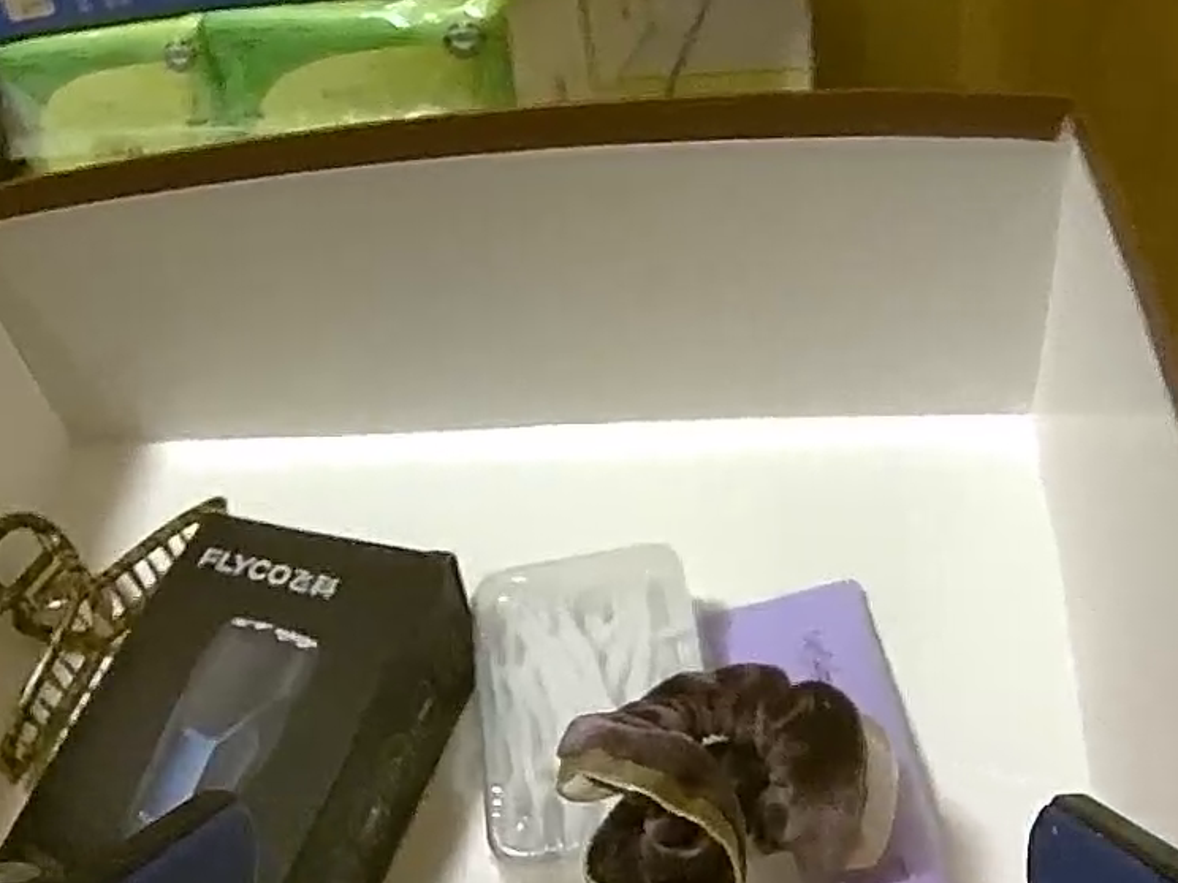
Input: If you stood in front of the camera looking at it, would the black shaver box seen at (281, 834) be on your right?
(A) no
(B) yes
Output: B
Input: If the robot was trying to centre the white storage box seen at (790, 342), did its aim overshoot to the left?
(A) yes
(B) no
Output: A
